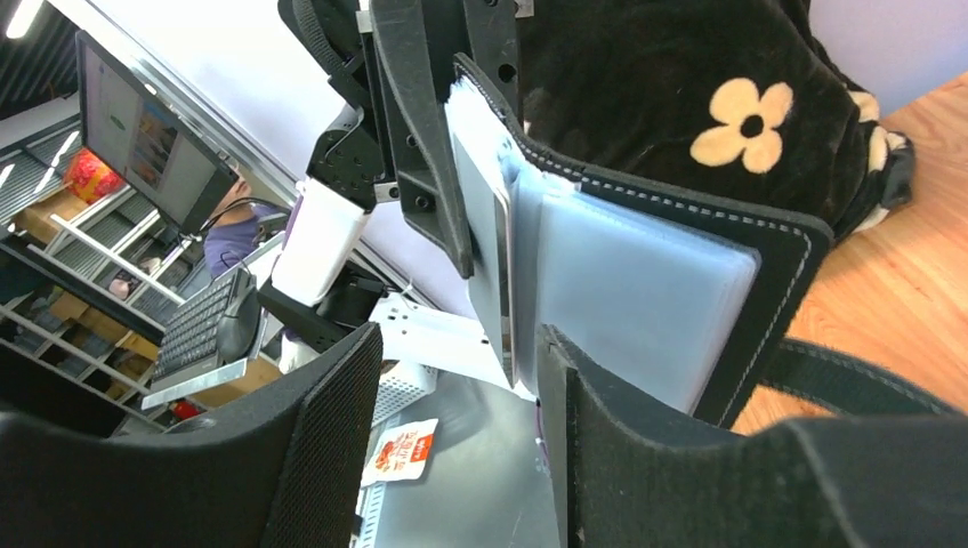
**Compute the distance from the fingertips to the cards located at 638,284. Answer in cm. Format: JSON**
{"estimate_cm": 5.5}

